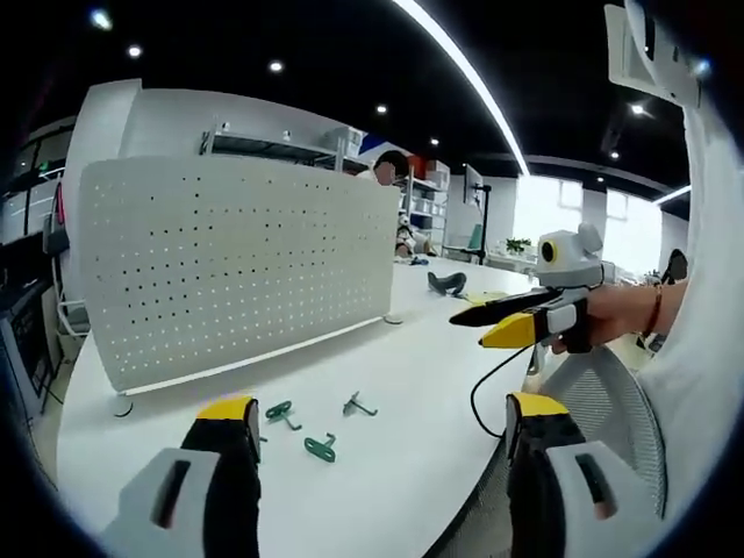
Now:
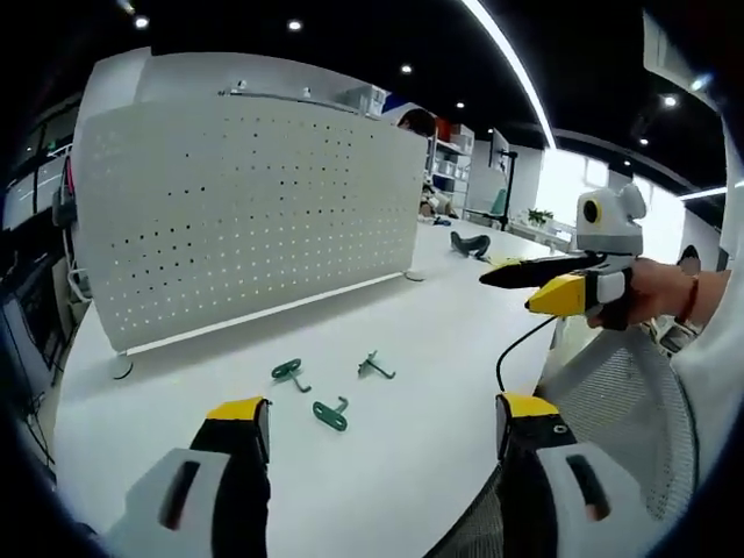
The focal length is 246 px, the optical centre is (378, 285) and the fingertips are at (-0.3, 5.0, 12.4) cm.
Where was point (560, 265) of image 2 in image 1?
[522, 303]
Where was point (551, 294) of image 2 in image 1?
[501, 332]
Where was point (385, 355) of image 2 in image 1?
[367, 393]
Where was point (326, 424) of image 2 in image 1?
[316, 457]
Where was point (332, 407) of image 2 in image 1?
[321, 442]
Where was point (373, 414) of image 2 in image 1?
[359, 448]
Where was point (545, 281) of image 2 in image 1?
[499, 320]
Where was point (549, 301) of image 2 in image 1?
[500, 338]
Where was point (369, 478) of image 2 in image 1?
[357, 502]
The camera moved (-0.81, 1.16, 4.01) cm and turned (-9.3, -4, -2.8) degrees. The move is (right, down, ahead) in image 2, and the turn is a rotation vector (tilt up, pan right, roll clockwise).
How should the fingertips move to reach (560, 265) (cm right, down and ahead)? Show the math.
Match in image 1: (522, 303)
Lens distortion: too large to triangulate
Depth ≈ 20.6 cm
Right of the camera ≈ 19.2 cm
Down from the camera ≈ -2.0 cm
Offset = (right, down, depth) - fingertips = (19.2, -2.0, 20.6) - (-0.3, 5.0, 12.4) = (19.5, -7.0, 8.2) cm
If I closed now, would that point be between the fingertips? no
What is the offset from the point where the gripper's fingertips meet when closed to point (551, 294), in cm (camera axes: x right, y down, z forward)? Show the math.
Match in image 1: (501, 332)
Lens distortion: too large to triangulate
Depth ≈ 14.7 cm
Right of the camera ≈ 12.6 cm
Down from the camera ≈ 0.7 cm
Offset = (right, down, depth) - fingertips = (12.6, 0.7, 14.7) - (-0.3, 5.0, 12.4) = (12.9, -4.3, 2.3) cm
If I closed now, would that point be between the fingertips? no
